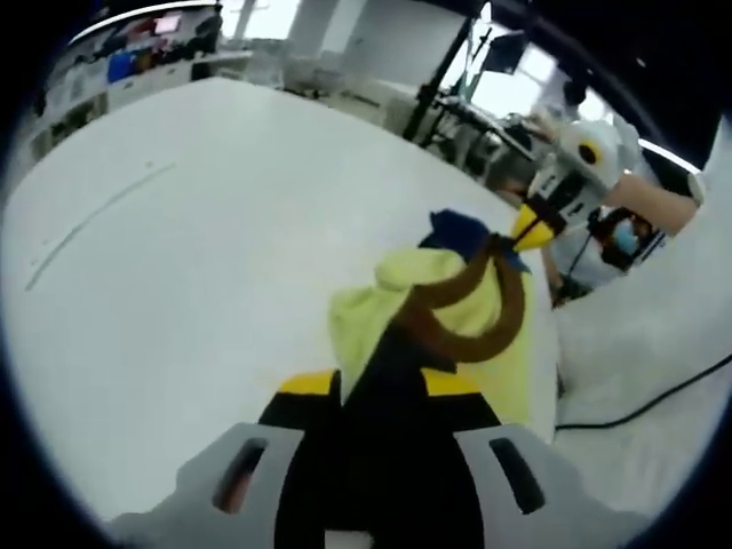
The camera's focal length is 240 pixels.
> For this image, is the spot at 493,127 less than 0.2 meters away from the camera?
nope
> farther from camera: the spot at 327,315 than the spot at 212,342?
yep
> Please estimate how far the spot at 412,379 lies from the spot at 223,328. Report lengths in metres.
0.126 meters
> What depth does the camera see the spot at 469,283 at in metres?
0.173 meters
> Give me the depth of the spot at 412,379. Report lengths in metres.
0.110 meters
> Range to the spot at 390,191 in metres?
0.328 meters
